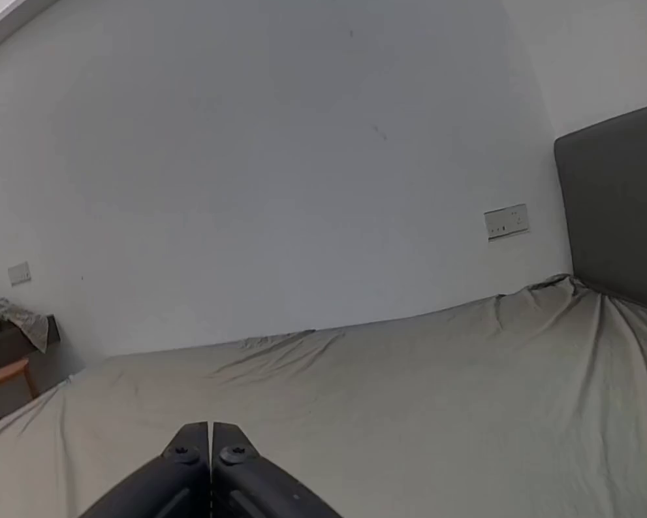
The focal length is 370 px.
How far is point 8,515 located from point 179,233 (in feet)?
3.73

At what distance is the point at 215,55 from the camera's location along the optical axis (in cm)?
126.9

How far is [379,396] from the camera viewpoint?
0.81m

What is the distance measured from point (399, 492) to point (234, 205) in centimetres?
110.6

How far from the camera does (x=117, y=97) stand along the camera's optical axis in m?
1.30

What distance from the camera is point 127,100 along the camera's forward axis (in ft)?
4.27

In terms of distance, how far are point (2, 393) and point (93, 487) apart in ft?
4.55

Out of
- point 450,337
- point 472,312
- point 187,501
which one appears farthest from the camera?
point 472,312

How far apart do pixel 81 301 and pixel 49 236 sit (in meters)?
0.36

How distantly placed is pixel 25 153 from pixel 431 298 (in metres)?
1.94

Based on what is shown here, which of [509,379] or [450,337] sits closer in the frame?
[509,379]

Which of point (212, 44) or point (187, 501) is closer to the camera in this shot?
point (187, 501)

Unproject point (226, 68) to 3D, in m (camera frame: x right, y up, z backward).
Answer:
(-0.334, 0.736, -1.275)

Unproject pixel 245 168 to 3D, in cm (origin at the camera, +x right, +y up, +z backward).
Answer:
(-27.9, 33.4, -132.0)

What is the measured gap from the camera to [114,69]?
4.219 feet

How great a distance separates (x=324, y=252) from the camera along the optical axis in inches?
52.99

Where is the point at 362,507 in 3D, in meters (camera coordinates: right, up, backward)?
(0.078, -0.356, -0.469)

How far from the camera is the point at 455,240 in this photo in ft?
4.32

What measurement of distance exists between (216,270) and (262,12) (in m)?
1.04

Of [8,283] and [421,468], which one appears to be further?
[8,283]

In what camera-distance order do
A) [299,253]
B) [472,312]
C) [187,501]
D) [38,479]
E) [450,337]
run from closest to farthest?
[187,501] < [38,479] < [450,337] < [472,312] < [299,253]

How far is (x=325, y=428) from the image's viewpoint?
0.70 metres

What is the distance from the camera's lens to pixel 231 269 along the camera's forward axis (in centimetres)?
136.9
